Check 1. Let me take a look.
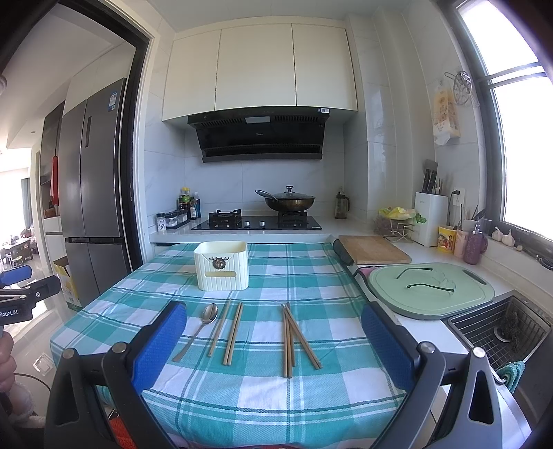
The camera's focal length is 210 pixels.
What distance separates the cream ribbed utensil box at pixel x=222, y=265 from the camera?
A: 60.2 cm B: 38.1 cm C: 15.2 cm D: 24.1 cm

A

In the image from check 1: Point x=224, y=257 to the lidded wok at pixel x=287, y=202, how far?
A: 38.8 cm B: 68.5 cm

B

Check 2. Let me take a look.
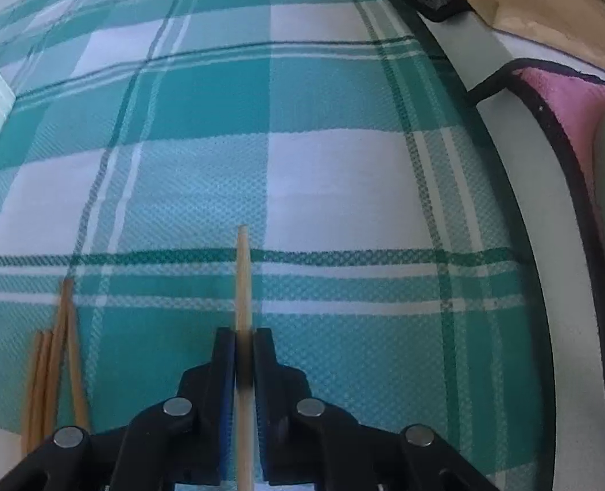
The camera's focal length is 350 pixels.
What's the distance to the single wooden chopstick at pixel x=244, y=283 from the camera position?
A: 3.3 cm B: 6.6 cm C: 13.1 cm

C

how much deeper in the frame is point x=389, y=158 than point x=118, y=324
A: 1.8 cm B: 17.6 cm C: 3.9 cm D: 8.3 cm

C

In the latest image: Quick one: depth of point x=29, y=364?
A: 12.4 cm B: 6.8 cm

A

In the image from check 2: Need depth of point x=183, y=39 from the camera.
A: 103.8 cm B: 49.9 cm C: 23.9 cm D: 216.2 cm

C

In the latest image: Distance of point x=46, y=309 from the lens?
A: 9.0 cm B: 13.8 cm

B

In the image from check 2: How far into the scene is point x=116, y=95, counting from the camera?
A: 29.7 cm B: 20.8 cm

B

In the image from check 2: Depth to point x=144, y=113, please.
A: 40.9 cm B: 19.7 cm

B

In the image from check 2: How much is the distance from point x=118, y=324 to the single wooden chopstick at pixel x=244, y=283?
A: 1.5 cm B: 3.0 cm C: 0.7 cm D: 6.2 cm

D

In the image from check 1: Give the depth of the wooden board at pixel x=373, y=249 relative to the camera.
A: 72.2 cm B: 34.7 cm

A

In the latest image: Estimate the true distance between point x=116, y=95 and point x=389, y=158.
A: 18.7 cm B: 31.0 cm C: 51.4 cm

A

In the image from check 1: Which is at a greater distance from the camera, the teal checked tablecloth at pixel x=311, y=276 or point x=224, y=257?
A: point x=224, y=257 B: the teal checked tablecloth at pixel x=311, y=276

B

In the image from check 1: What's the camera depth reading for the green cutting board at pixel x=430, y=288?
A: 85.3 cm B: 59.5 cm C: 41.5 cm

C

